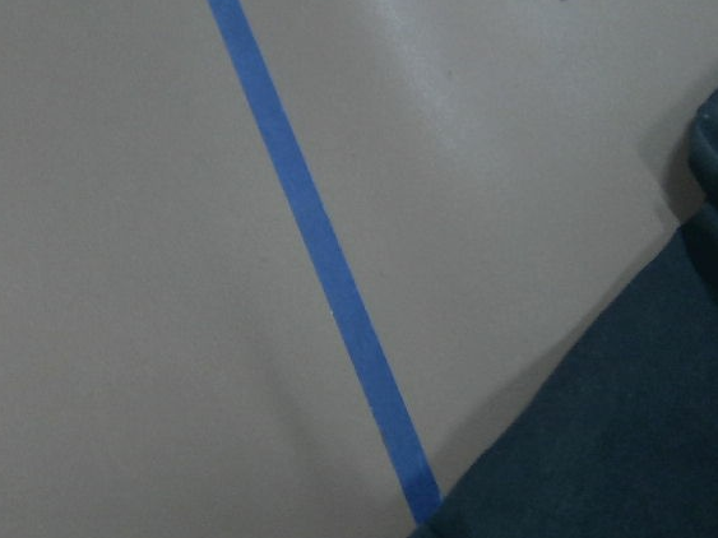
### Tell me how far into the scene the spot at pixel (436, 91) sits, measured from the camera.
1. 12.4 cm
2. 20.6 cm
2

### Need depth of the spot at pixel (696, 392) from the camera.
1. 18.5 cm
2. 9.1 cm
1

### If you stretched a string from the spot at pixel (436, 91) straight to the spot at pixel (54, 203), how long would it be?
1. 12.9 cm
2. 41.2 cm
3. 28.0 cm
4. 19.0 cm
1

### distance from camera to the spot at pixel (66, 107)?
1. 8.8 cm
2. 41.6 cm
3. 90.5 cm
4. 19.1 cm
4

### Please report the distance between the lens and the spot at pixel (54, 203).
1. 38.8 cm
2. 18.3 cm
2

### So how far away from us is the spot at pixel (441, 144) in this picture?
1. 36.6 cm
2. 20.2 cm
2

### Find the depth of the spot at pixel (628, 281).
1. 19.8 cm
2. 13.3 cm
1

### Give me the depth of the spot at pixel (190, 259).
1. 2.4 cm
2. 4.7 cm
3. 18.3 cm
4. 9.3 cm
3

